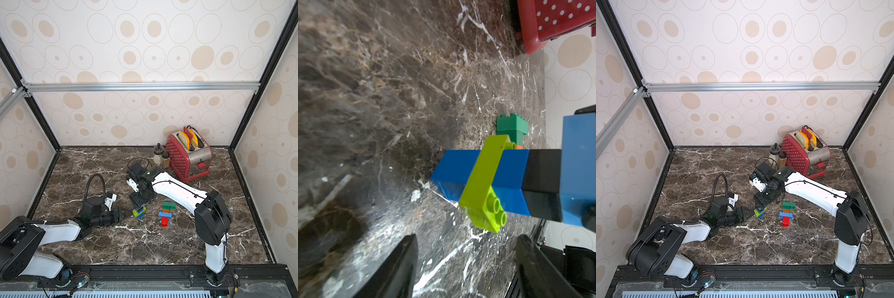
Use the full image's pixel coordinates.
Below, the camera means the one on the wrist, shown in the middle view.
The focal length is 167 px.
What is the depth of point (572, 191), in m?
0.084
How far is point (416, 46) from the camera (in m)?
0.132
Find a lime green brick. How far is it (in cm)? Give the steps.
Pixel: (483, 180)
Endpoints: (480, 228), (493, 135)
Size in the image = √((493 − 480)² + (228 − 135)²) = 94 px
True size ≈ 6.8 cm
Distance from the camera = focal length × true size ÷ size in the image = 167 × 6.8 ÷ 94 = 12.1 cm
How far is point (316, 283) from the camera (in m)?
0.081
